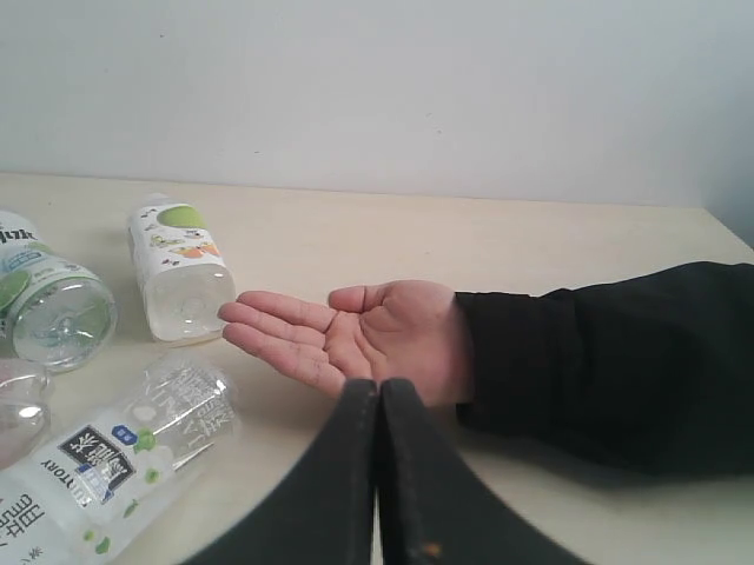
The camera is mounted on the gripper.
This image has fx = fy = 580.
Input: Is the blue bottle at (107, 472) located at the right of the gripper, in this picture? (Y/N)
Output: N
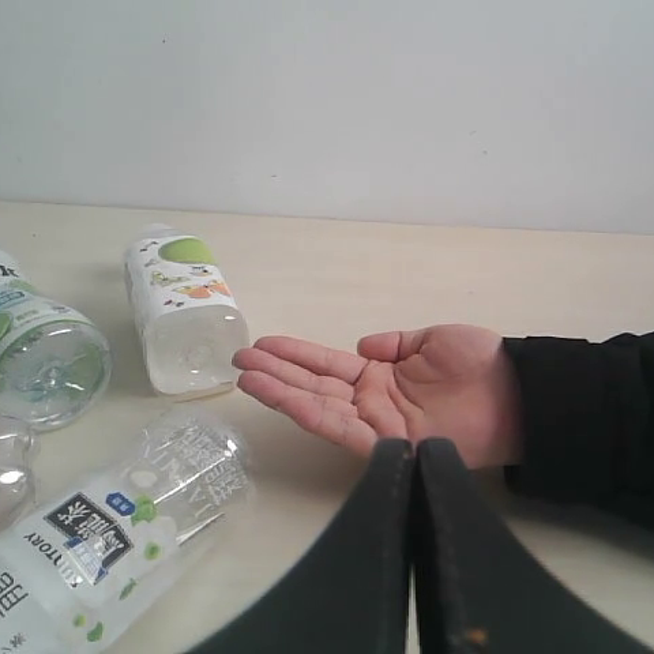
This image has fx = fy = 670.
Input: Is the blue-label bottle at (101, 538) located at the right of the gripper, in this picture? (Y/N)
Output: N
